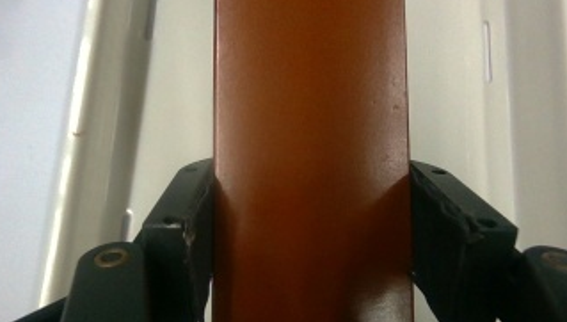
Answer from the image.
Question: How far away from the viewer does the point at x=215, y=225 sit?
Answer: 8.9 cm

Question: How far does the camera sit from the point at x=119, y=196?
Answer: 16.5 cm

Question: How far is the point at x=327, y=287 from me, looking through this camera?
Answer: 8.8 cm

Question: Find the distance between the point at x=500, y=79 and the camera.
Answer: 20.4 cm

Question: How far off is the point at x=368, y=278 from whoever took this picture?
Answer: 8.9 cm

